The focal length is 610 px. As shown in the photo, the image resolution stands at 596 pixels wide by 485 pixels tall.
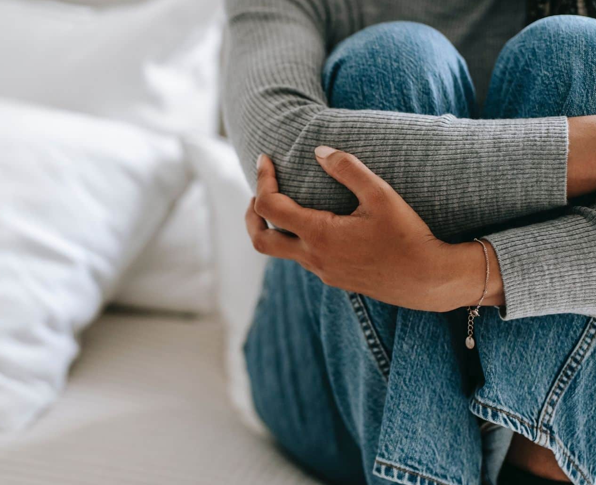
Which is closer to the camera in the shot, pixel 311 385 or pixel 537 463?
pixel 537 463

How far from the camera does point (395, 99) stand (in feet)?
1.81

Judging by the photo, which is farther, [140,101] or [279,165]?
[140,101]

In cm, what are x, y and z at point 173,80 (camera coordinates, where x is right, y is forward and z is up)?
(-20, 99, 26)

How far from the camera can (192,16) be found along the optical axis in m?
0.97

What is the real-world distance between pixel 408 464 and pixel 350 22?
1.64 ft

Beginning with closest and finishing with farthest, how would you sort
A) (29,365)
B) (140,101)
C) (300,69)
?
(300,69), (29,365), (140,101)

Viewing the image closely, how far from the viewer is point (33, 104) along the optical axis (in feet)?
3.01

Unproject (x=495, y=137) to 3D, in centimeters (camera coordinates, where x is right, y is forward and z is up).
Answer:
(16, 49, 8)

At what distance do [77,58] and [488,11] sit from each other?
62cm

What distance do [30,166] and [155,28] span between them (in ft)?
1.01

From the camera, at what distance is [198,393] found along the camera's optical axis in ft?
2.77

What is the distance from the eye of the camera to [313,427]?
0.68m

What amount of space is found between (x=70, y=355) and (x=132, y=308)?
0.18 m

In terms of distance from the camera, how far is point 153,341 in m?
0.94

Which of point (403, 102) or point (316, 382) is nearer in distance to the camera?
point (403, 102)

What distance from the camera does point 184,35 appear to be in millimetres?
969

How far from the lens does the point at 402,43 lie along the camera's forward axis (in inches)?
22.1

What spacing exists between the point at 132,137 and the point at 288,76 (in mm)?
379

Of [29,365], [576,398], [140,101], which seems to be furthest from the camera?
[140,101]

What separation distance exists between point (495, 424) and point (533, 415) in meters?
0.06

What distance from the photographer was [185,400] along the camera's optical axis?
2.71 feet

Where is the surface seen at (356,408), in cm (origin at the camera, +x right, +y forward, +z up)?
(6, 62, -17)
